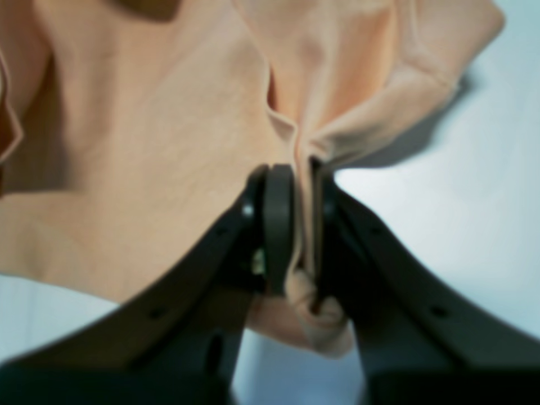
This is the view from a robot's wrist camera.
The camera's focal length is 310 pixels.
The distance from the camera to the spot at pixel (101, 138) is 0.15 m.
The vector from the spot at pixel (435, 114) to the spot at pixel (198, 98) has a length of 0.10 m.
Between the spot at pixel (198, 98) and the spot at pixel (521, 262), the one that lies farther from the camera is the spot at pixel (198, 98).
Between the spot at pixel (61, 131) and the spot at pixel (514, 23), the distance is 0.20 m.
